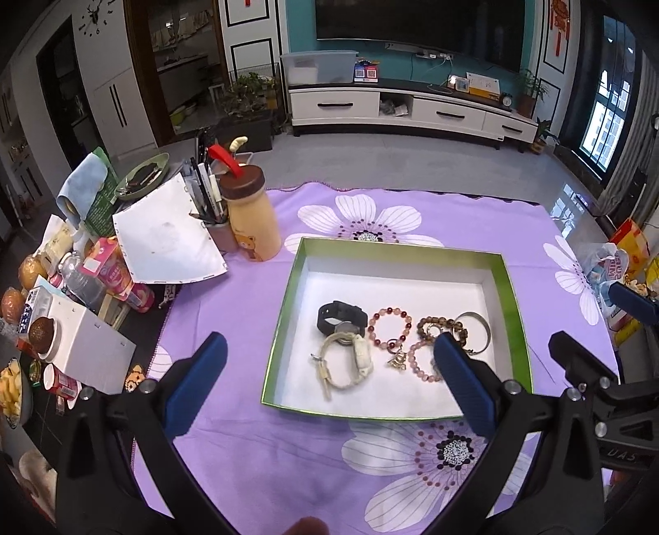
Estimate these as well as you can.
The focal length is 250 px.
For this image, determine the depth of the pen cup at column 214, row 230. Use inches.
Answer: about 14 inches
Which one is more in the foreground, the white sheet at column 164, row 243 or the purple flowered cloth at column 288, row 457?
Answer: the purple flowered cloth
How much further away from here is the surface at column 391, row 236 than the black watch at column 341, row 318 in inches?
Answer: about 6 inches
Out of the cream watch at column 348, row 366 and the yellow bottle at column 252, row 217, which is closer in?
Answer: the cream watch
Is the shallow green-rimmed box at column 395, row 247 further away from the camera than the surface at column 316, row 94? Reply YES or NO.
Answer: NO
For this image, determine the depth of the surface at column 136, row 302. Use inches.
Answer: about 12 inches
